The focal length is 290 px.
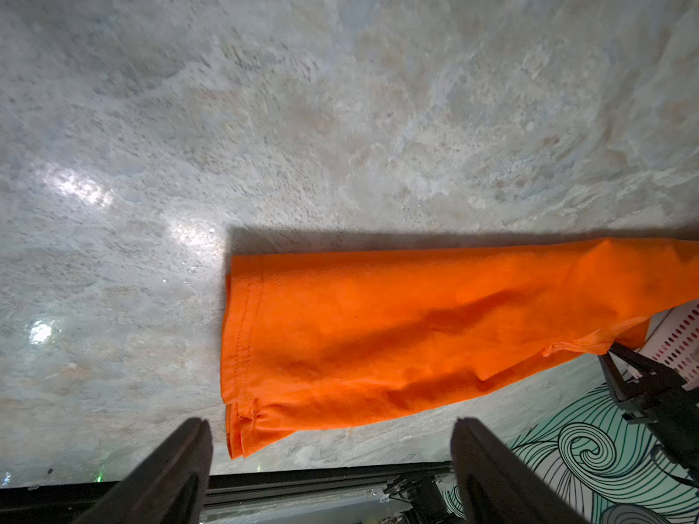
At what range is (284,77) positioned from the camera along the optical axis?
109 millimetres

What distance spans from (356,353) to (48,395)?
0.604 ft

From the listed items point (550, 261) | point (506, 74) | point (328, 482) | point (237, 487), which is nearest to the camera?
point (506, 74)

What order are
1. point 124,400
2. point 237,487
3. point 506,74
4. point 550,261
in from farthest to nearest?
point 237,487 > point 550,261 > point 124,400 > point 506,74

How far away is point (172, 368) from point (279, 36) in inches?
6.95

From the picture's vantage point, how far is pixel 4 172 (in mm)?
93

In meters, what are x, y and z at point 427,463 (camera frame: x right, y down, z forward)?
(0.153, 0.375, 0.590)

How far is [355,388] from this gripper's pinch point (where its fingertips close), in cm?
16.7

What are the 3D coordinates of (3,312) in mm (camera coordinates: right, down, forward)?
(-152, 21, 118)

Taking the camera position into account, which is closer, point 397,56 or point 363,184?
point 397,56

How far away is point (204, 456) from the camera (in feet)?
0.29

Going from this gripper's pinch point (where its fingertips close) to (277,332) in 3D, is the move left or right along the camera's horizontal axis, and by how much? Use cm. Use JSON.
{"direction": "left", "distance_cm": 3.9}

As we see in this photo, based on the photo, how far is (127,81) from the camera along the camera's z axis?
0.09 meters

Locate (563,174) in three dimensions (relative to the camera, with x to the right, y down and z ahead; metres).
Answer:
(0.139, -0.054, 0.202)

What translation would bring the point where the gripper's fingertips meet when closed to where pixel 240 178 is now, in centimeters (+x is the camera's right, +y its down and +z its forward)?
(-4.1, -8.6, 3.0)

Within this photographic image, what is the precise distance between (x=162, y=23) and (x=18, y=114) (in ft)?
0.17

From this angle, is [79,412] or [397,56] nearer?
[397,56]

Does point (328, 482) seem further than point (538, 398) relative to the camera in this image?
No

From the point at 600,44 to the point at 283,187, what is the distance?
6.64 inches

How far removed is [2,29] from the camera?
3.00 inches

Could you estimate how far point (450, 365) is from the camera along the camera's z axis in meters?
0.28

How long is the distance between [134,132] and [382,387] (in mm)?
249

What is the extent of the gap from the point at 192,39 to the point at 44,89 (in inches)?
1.86

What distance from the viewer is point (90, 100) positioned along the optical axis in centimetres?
9.1

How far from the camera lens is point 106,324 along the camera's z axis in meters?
0.14

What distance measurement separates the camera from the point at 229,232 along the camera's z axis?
0.448 feet

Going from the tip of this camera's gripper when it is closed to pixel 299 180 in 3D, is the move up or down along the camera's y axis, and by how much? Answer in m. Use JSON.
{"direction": "up", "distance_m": 0.087}
